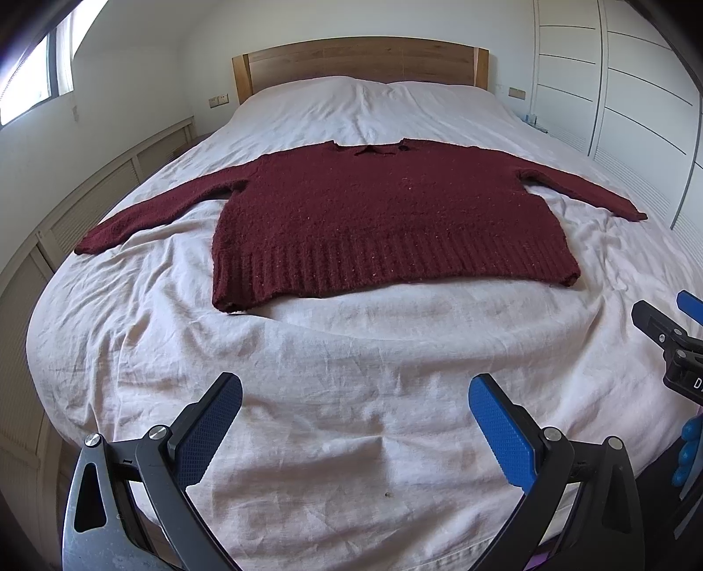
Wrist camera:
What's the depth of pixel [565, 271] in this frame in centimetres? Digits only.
22.3
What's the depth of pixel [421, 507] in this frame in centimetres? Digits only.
13.6
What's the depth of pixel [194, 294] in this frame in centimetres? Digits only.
24.9
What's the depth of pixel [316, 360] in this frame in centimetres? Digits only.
19.0
